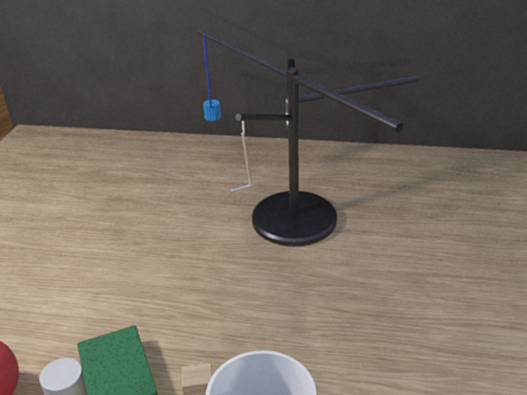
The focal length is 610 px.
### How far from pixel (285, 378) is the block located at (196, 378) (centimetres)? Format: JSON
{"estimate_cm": 12.3}

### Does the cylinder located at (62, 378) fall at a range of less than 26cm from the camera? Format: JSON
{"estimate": false}

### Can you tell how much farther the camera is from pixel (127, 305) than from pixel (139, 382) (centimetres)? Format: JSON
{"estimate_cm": 13.1}

